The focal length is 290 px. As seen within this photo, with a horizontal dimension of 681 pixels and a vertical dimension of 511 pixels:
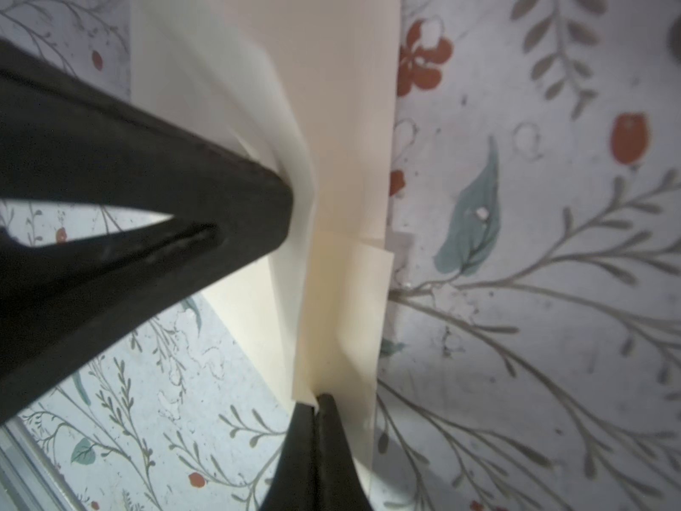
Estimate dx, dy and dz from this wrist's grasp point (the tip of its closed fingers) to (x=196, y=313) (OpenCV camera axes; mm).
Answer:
(-50, -26, 18)

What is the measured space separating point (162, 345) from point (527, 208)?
0.143m

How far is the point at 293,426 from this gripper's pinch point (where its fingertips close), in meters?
0.019

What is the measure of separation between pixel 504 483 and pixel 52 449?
261 millimetres

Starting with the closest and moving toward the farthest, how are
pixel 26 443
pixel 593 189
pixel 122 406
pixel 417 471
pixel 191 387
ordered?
pixel 593 189 < pixel 417 471 < pixel 191 387 < pixel 122 406 < pixel 26 443

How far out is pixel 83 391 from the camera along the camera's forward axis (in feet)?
0.499

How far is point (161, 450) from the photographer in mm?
135

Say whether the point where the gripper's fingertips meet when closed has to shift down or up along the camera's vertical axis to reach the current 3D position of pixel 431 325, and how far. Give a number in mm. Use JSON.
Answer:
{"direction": "up", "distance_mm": 30}

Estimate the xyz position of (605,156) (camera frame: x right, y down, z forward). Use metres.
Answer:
(0.056, -0.020, 0.065)

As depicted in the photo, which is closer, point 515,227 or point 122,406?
point 515,227

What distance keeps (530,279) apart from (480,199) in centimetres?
2.2

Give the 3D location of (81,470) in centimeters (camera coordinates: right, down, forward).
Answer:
(-16.0, 12.4, 16.6)

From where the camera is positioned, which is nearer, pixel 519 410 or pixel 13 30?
pixel 519 410

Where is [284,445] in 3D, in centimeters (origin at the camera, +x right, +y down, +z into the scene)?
(-1.4, 4.4, 7.1)

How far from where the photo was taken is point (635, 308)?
0.068 metres

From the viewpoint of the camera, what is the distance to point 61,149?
0.033m

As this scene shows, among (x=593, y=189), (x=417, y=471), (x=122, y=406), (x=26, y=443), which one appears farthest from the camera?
(x=26, y=443)

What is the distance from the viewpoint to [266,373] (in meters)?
0.105

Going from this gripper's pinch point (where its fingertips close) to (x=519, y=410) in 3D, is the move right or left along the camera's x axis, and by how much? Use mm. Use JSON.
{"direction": "right", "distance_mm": 55}

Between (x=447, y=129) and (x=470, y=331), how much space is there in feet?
0.162

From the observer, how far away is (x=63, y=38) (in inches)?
4.52

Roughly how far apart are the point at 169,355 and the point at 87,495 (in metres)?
0.136

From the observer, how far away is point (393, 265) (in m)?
0.083

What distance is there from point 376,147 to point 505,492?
0.313ft

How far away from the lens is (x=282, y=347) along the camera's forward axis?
0.328ft

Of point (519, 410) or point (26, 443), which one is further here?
point (26, 443)

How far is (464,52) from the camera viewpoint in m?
0.069
